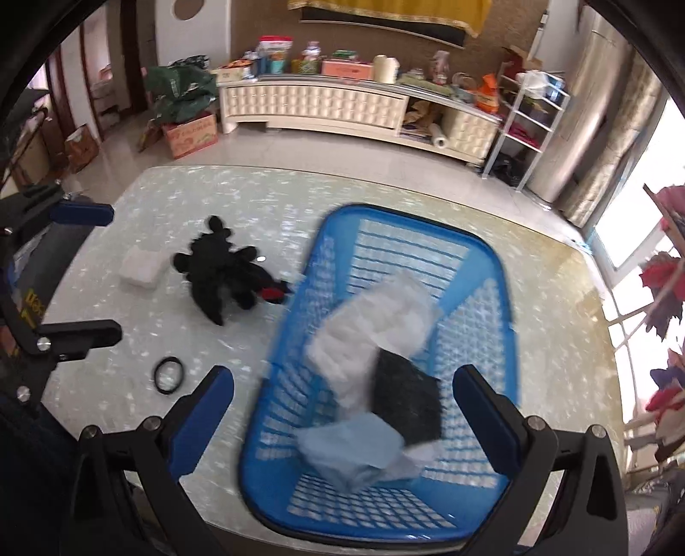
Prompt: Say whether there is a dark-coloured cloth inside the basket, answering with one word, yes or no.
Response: Yes

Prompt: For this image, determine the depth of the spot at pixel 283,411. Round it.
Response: About 0.14 m.

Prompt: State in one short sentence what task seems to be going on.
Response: A gripper seems to be sorting or tidying items on a table using a basket.

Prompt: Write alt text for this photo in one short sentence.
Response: A gripper reaches over a table holding a blue plastic basket of cloths, a black plush toy and a black ring.

